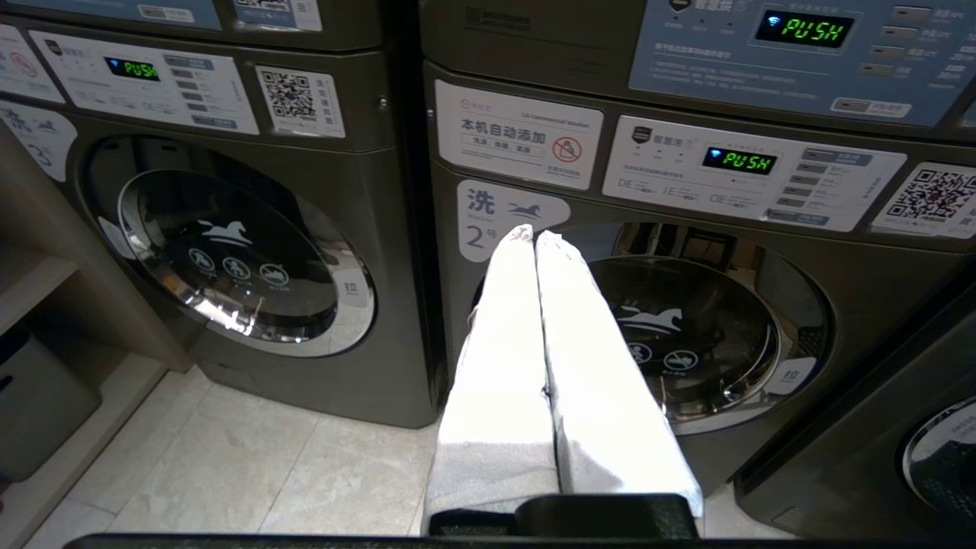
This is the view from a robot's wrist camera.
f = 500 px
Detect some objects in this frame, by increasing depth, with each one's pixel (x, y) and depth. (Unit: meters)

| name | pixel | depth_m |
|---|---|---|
| dark grey washing machine | [759, 195] | 0.548 |
| dark grey washing machine | [258, 198] | 0.769 |
| dark grey washing machine | [892, 455] | 0.839 |

